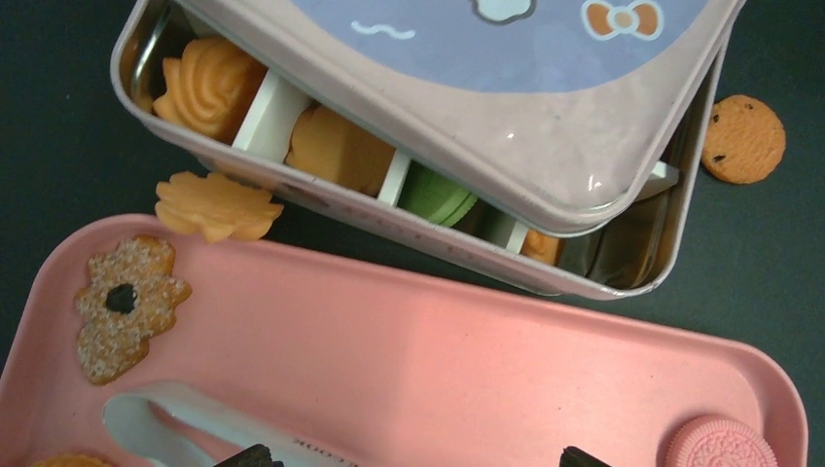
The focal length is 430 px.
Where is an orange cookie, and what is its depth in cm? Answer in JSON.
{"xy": [743, 151], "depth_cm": 19.0}
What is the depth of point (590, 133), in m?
0.11
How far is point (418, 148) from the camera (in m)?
0.12
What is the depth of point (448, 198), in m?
0.13
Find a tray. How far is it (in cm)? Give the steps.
Location: (416, 370)
Endpoints: (16, 340), (734, 342)
Size in the image = √((734 - 16)² + (342 - 340)²) = 718 px
Actual size ≈ 27.7 cm
Depth = focal length · actual size / size in the image = 430 · 27.7 / 718 = 16.6 cm
